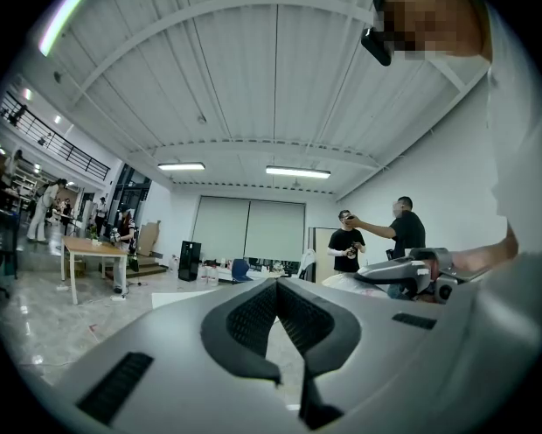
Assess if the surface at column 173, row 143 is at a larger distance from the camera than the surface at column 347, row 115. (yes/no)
Yes.
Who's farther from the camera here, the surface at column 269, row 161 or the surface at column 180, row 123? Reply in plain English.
It's the surface at column 269, row 161.
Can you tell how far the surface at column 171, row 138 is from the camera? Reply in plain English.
Around 6.6 ft.
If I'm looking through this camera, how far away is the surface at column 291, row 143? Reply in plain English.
6.8 ft or so.
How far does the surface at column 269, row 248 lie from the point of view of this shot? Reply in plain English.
13.3 ft or so.
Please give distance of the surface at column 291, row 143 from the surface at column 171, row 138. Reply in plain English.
It comes to 7.6 ft.
